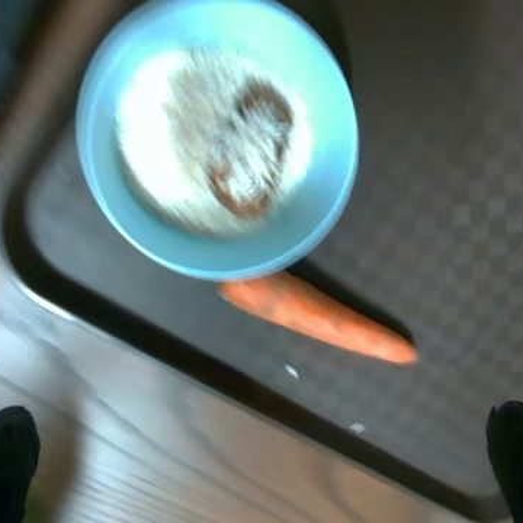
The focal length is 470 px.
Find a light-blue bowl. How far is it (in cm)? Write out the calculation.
Location: (252, 26)
Endpoints: (77, 140), (358, 140)
Size in the image = 358 − 77 = 281 px
Physical size ≈ 12.3 cm
Distance from the camera = focal length × physical size ÷ size in the image = 470 × 12.3 ÷ 281 = 20.6 cm
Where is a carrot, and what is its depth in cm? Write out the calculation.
Location: (275, 297)
Endpoints: (312, 337), (328, 297)
Size in the image = √((328 − 312)² + (337 − 297)²) = 43 px
Physical size ≈ 2.4 cm
Distance from the camera = focal length × physical size ÷ size in the image = 470 × 2.4 ÷ 43 = 26.2 cm
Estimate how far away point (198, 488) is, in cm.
30.2
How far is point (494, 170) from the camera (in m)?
0.29
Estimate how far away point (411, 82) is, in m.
0.26
